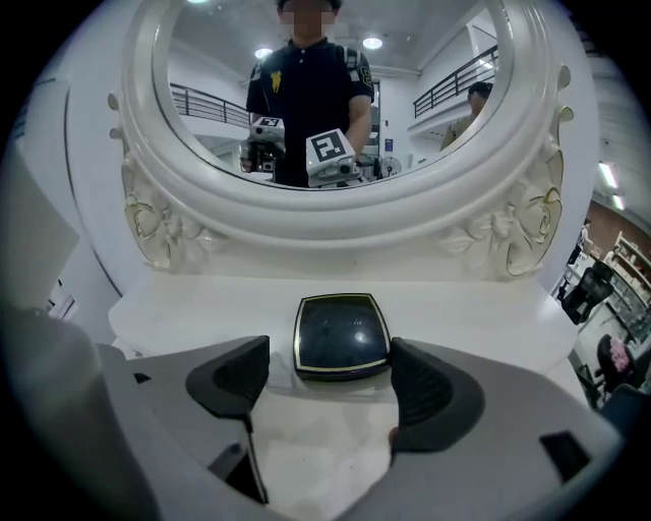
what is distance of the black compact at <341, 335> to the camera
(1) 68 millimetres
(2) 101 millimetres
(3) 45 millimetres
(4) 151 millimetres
2

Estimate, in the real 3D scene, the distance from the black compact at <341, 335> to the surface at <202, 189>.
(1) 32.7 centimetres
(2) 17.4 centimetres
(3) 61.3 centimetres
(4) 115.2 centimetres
2

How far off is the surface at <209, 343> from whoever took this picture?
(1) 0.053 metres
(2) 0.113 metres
2

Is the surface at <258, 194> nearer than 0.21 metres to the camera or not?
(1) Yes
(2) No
1

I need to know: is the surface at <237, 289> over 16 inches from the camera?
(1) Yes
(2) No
2

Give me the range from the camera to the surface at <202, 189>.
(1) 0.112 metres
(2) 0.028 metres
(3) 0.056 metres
1

